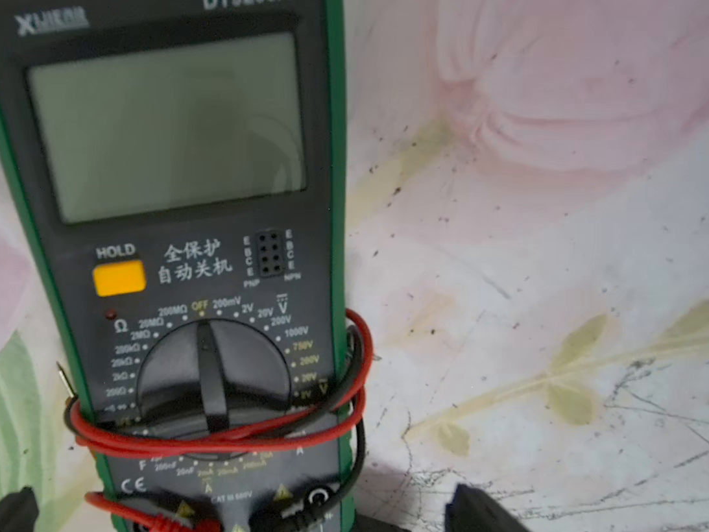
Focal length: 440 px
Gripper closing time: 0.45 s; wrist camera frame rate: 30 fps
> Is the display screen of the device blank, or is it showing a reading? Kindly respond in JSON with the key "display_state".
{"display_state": "blank"}
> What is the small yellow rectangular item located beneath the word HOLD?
A push button
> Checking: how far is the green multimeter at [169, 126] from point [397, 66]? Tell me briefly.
Straight line: 7.2 centimeters.
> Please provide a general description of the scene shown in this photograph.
A digital multimeter with a dark face and a green edge lies on a pale surface decorated with pink flowers and green leaves. Red and black test leads are wrapped around its lower half. The surface bears dark specks and scratches, and dark objects are partly visible along the bottom edge of the photograph.
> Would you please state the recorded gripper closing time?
0.45 s
